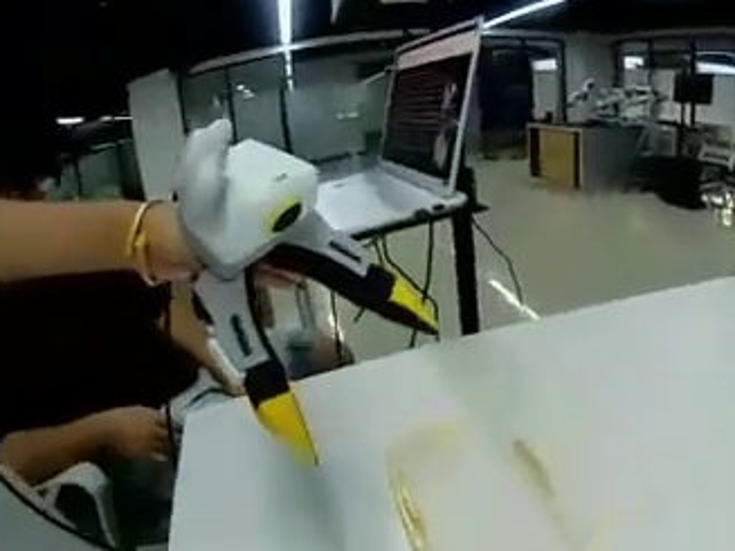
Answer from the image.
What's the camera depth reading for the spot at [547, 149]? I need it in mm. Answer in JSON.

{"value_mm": 4551}

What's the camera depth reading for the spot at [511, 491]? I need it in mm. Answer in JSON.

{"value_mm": 321}

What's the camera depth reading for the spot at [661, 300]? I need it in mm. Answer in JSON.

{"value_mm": 580}

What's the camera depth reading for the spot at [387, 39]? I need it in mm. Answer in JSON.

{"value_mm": 5291}

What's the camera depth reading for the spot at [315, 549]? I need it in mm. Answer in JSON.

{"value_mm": 304}

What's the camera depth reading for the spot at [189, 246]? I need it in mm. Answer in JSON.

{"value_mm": 289}

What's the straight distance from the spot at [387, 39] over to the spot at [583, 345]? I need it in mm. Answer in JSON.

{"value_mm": 5638}

